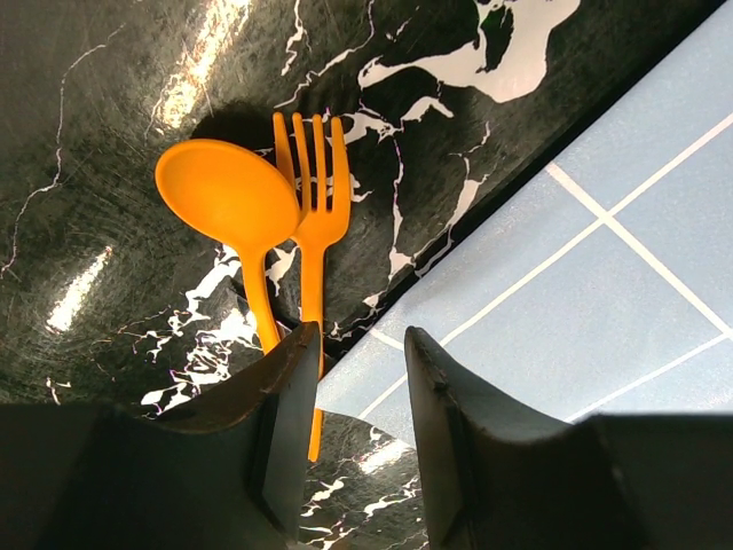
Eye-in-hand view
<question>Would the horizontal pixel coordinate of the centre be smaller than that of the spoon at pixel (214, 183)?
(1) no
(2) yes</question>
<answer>(1)</answer>
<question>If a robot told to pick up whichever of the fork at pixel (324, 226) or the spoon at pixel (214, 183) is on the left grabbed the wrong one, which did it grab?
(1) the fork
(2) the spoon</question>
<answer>(1)</answer>
